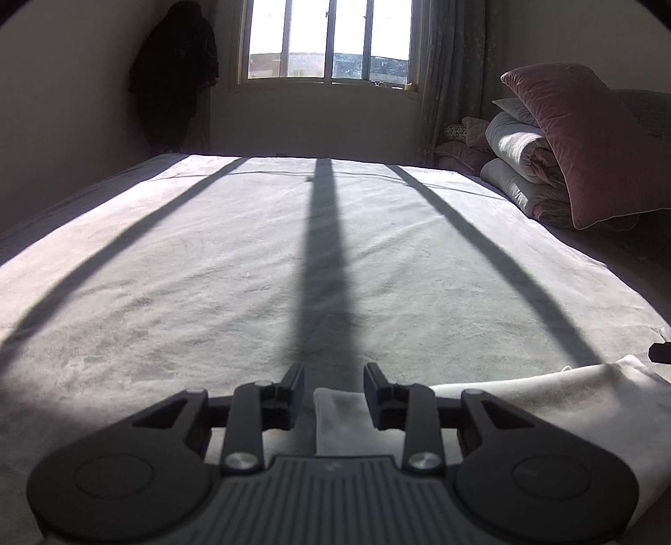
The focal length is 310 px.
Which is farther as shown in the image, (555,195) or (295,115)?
(295,115)

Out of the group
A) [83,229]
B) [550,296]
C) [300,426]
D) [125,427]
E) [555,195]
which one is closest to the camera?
[125,427]

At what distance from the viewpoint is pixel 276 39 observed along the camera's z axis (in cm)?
182.5

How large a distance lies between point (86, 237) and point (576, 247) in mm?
1057

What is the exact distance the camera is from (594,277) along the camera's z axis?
0.438 metres

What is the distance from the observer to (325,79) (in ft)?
6.484

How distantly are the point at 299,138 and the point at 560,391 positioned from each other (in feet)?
7.688

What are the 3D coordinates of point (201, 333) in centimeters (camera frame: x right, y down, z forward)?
(-12.0, 3.4, 26.6)

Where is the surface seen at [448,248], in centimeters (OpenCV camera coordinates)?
(18.8, -7.7, 48.6)

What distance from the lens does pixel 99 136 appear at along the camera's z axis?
1.301m

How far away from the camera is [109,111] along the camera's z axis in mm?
1328

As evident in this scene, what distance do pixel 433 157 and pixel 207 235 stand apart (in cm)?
199.3

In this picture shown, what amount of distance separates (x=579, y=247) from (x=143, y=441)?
0.840 m

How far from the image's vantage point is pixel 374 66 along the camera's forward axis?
1967 mm

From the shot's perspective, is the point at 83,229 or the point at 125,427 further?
the point at 83,229

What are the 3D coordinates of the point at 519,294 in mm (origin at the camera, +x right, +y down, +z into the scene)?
(251, -1, 373)

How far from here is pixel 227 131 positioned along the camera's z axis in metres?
2.089

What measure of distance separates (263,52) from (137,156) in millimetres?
1260

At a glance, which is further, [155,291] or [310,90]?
[310,90]

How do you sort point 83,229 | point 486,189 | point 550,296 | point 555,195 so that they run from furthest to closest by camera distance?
1. point 486,189
2. point 555,195
3. point 83,229
4. point 550,296

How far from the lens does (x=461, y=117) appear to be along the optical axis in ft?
6.059

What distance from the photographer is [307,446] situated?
0.581 ft

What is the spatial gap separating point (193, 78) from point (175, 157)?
3.042ft
